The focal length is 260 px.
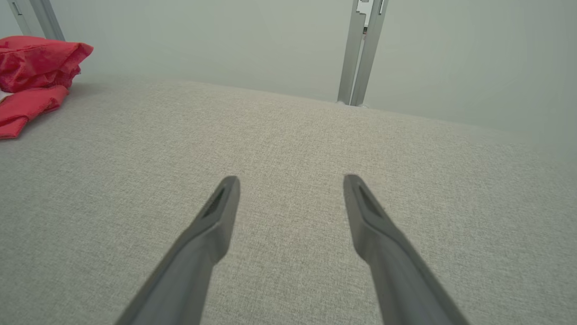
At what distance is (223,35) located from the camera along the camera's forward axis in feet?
2.417

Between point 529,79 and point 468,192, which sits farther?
point 529,79

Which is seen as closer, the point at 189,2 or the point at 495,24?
the point at 495,24

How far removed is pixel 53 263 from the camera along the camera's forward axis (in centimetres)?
21.0

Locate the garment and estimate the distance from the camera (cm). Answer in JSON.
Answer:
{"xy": [1, 86], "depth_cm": 34.7}

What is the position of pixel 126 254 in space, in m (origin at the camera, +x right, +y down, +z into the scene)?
(-0.138, 0.079, 0.217)

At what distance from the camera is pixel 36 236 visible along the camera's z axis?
0.226 meters

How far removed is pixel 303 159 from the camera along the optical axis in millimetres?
317

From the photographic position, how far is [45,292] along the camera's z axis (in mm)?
194

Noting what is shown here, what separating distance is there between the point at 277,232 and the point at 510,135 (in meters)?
0.417

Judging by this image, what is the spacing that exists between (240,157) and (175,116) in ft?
0.475

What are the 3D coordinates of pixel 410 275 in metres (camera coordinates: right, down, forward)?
(0.031, 0.029, 0.067)

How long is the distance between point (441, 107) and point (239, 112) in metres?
0.588

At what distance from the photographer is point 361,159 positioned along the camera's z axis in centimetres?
32.3

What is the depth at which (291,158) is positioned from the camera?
12.50 inches

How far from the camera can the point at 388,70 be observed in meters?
0.693

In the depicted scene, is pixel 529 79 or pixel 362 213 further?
pixel 529 79

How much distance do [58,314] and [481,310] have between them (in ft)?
1.056
